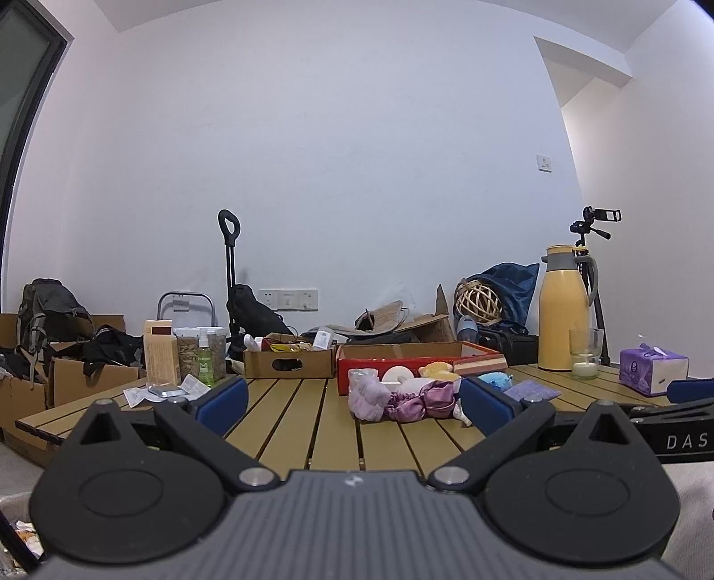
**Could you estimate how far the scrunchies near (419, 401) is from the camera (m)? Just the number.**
0.464

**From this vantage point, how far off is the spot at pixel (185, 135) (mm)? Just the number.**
1375

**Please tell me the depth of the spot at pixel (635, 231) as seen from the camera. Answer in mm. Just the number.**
1744

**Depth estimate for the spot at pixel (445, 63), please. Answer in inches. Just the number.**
56.5

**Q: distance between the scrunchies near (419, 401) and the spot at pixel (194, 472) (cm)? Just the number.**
44.4

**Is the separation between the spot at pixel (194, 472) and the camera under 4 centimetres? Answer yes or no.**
no

